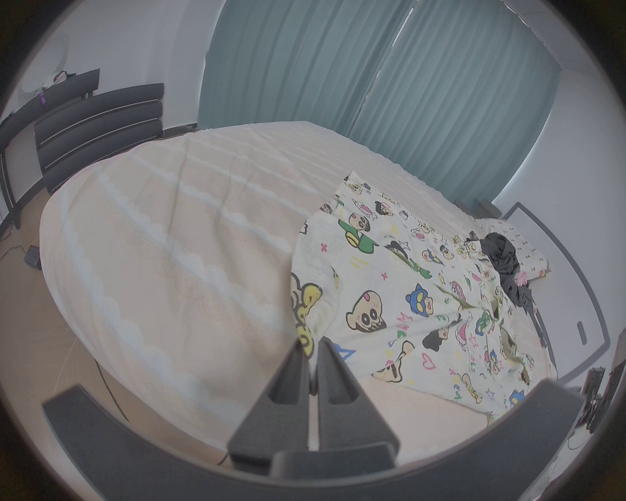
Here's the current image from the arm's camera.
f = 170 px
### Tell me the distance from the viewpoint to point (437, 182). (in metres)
1.286 meters

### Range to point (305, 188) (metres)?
0.286 meters

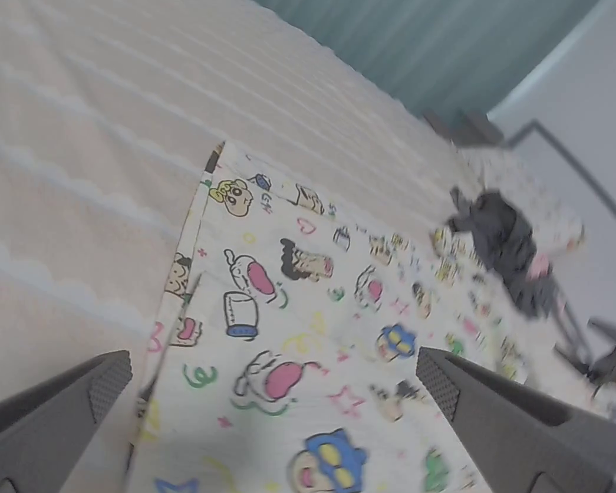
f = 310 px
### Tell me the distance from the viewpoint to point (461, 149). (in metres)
1.436 meters

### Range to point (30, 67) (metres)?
0.186 meters

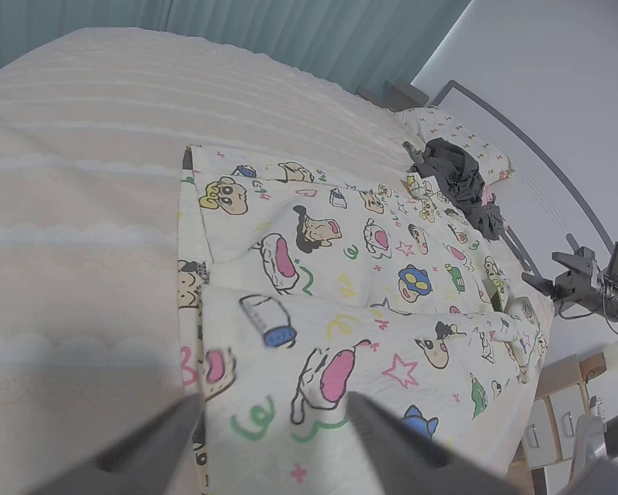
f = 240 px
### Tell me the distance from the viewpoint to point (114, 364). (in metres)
0.078 meters

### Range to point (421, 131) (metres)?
1.208 meters

